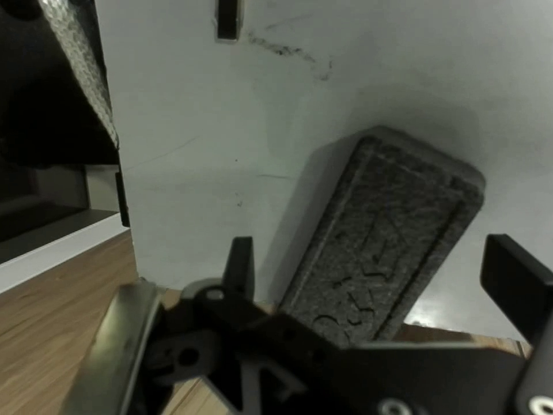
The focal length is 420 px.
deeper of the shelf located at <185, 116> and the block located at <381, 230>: The shelf.
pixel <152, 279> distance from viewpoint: 25.0 centimeters.
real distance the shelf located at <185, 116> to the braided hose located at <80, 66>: 7.5 centimeters.
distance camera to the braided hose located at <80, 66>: 23.8 centimeters.
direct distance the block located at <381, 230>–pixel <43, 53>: 26.3 centimeters.
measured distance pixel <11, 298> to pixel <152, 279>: 74.1 centimeters.
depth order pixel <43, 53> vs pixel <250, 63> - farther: Pixel <43, 53>.
